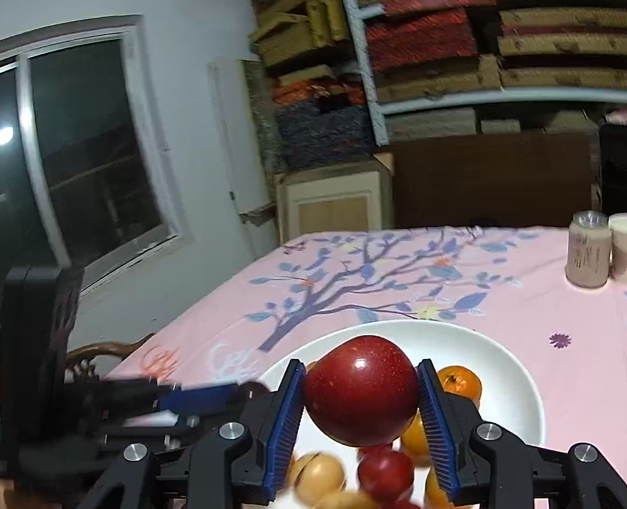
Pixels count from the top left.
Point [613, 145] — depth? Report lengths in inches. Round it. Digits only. 29
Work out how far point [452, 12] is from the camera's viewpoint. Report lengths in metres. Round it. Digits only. 0.91
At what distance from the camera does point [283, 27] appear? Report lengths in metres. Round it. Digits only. 1.46
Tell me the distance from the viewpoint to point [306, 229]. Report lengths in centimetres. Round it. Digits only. 167
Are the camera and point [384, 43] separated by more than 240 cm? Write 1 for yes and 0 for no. 0
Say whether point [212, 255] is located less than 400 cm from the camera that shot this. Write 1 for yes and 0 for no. 1
